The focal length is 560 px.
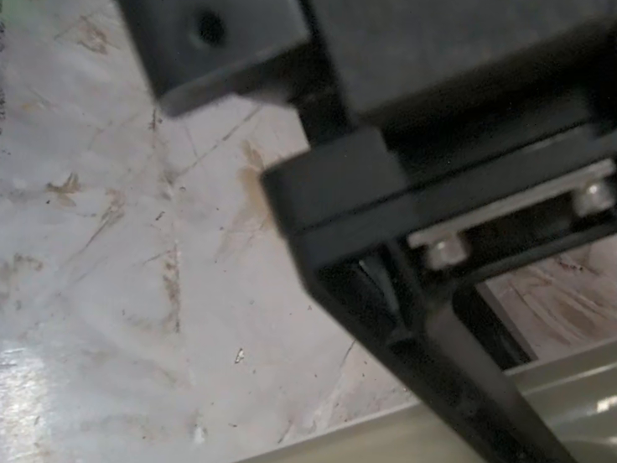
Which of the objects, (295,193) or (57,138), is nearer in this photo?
(295,193)

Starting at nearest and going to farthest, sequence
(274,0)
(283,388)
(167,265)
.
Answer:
(274,0) < (283,388) < (167,265)

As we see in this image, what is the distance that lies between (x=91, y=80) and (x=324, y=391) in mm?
174

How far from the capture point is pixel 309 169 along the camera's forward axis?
0.077 meters

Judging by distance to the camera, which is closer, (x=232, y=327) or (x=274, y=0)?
(x=274, y=0)

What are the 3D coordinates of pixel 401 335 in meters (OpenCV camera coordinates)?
(0.013, 0.014, 0.080)

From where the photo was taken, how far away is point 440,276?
0.257ft

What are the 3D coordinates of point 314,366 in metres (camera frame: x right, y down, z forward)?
(0.004, 0.052, 0.242)

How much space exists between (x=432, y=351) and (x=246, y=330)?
0.176 m

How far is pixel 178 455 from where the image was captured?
22.7cm

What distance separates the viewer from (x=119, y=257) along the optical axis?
10.45 inches

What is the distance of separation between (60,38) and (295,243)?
0.906 ft

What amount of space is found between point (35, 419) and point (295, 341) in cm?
8.9

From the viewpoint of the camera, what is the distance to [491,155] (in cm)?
6.8

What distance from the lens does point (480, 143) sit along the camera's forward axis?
6.8 centimetres

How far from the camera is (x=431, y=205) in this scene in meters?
0.071

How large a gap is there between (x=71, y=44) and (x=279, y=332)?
0.165 m

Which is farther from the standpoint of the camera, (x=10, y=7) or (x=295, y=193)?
(x=10, y=7)

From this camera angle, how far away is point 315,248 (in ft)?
0.254

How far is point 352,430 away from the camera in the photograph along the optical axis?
112 mm

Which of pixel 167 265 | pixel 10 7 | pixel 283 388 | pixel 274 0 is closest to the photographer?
pixel 274 0

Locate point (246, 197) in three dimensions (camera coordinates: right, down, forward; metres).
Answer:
(-0.024, -0.013, 0.281)
